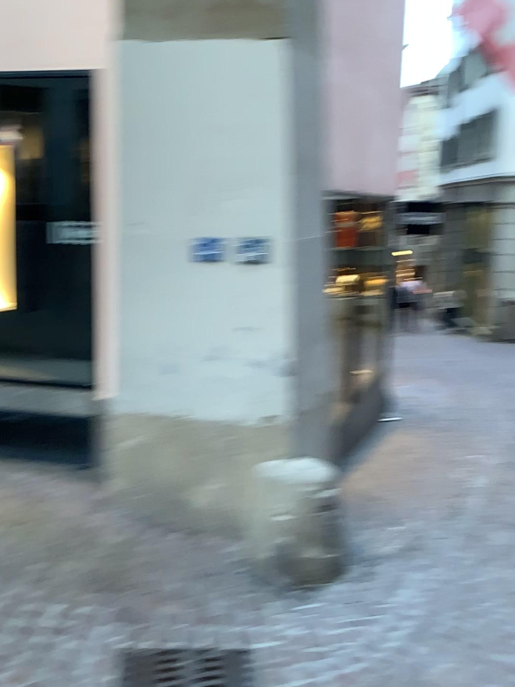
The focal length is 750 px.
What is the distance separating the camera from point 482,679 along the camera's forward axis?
9.20 ft

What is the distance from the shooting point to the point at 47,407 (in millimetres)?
4244

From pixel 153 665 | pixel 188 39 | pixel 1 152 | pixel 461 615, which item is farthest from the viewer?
pixel 1 152

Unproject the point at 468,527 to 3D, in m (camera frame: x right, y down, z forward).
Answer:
(1.24, 1.08, 4.46)

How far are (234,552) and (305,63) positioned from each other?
7.60 ft

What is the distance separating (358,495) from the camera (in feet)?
16.3

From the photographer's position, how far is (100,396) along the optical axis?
412cm

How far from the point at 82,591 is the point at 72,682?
0.59m

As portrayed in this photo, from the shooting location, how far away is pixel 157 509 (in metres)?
3.89

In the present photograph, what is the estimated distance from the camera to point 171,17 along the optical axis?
11.7 feet

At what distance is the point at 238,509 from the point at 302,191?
160 cm

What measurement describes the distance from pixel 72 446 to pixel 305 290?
167 cm

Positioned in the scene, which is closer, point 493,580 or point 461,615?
point 461,615

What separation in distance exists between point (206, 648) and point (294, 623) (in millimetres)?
402

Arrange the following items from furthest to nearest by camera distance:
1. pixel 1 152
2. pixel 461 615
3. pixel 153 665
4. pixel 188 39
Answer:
pixel 1 152
pixel 188 39
pixel 461 615
pixel 153 665

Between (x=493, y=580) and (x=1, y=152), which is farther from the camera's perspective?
(x=1, y=152)

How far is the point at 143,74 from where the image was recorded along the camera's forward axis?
12.0 ft

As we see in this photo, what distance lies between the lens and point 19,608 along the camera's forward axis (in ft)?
10.0

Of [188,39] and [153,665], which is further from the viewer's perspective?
[188,39]

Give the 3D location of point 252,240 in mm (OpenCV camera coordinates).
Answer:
(-24, -497, 3613)

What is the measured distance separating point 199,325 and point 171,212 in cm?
58

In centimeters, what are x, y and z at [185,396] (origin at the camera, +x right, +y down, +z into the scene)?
(-36, 26, 381)

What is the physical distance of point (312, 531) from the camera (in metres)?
3.51
